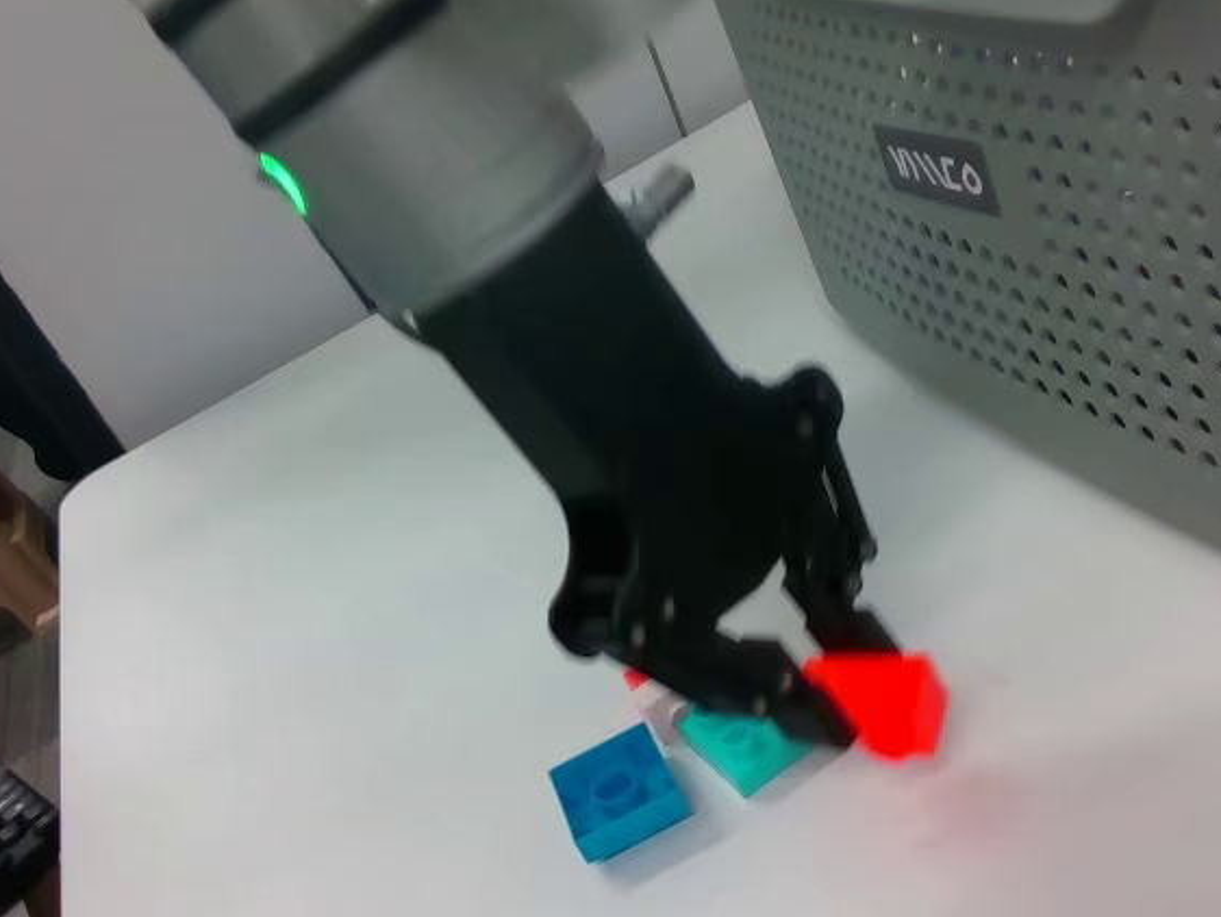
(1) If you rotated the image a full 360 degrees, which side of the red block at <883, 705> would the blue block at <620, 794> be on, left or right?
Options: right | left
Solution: left
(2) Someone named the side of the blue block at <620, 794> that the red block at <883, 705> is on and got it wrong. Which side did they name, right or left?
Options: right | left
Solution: left
